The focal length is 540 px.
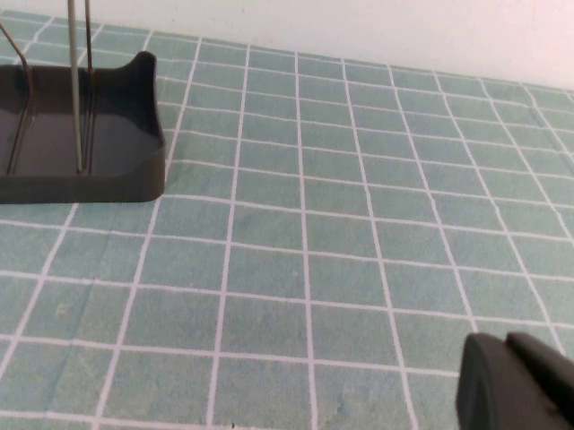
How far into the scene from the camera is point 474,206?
40.4 cm

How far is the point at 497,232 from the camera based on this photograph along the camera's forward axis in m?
0.385

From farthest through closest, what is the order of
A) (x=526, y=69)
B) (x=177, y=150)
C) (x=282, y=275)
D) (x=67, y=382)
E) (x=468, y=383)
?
1. (x=526, y=69)
2. (x=177, y=150)
3. (x=282, y=275)
4. (x=67, y=382)
5. (x=468, y=383)

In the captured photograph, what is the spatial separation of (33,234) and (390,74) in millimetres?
379

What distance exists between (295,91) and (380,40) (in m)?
0.130

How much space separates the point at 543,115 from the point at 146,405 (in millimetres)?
468

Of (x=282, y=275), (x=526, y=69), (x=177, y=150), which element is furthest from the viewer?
(x=526, y=69)

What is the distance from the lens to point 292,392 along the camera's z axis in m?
0.265

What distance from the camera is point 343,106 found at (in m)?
0.488

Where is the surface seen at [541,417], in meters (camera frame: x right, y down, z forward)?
(0.039, 0.029, 0.084)

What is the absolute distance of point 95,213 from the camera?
335 mm

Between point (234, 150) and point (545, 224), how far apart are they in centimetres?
23.6

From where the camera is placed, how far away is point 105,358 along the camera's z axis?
10.33 inches

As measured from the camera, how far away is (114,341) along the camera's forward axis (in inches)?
10.63

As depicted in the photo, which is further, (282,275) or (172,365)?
(282,275)

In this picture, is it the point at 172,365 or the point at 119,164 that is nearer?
the point at 172,365

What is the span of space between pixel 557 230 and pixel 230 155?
245 millimetres

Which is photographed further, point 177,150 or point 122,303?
point 177,150

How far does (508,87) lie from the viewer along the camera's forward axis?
22.54 inches

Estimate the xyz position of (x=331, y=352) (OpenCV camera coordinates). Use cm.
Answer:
(2.4, 6.6, 28.6)

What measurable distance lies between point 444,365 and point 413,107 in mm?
287

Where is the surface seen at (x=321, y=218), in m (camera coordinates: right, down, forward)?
(0.025, -0.006, 0.366)

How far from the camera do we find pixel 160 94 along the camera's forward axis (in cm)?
45.3
